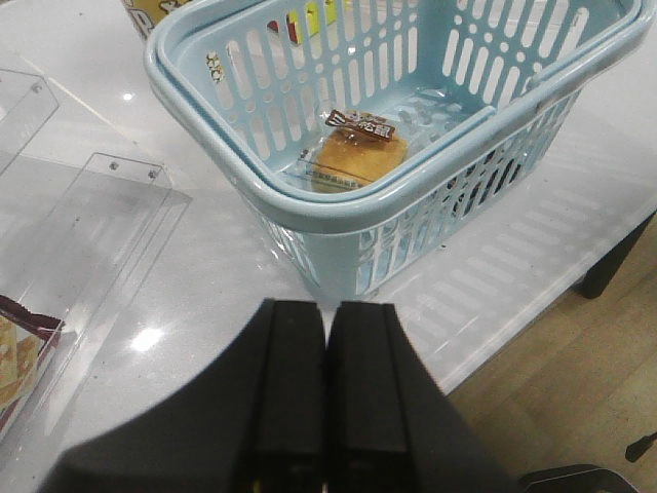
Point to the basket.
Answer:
(339, 210)

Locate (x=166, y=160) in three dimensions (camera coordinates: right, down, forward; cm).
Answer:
(-17.4, -6.7, 54.1)

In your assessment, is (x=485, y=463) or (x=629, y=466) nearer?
(x=485, y=463)

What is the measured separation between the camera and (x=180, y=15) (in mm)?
361

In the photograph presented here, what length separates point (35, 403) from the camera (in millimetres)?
401

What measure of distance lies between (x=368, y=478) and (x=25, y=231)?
531 mm

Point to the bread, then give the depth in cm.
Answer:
(354, 157), 45.5 cm

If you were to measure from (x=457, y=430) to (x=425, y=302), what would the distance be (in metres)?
0.359

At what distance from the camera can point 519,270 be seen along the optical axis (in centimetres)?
43.7

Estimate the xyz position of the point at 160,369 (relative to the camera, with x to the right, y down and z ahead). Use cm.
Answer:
(-13.7, 11.8, 41.0)

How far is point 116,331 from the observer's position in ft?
1.419

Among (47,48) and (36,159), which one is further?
(47,48)

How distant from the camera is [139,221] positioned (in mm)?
499

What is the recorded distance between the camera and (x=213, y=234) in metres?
0.482

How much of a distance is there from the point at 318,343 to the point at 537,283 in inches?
14.84

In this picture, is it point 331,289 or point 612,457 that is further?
point 612,457

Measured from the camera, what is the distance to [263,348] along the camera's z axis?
0.093 meters

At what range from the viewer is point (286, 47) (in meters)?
0.427
